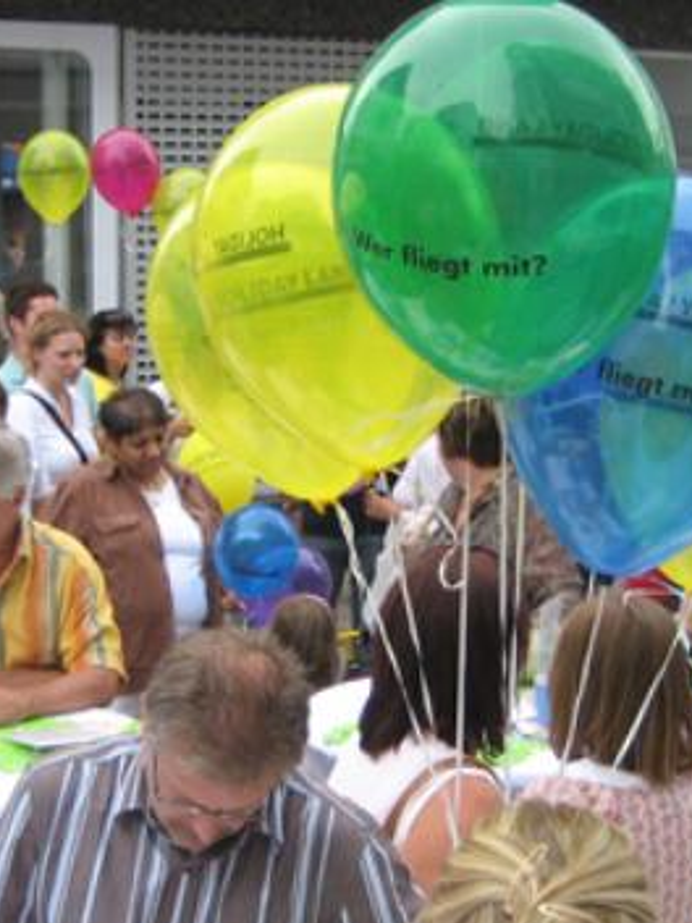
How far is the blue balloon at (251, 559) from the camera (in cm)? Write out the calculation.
Edges: (258, 502), (258, 602)
Actual span ~ 32.7 cm
Apparent span = 602 - 502 = 100 px
Focal length ~ 1950 px
Distance = focal length * actual span / apparent span = 1950 * 32.7 / 100 = 637.7 cm
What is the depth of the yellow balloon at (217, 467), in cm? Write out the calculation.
Edges: (185, 437), (247, 503)
Actual span ~ 34.7 cm
Apparent span = sqrt((247 - 185)**2 + (503 - 437)**2) = 91 px
Distance = focal length * actual span / apparent span = 1950 * 34.7 / 91 = 743.6 cm
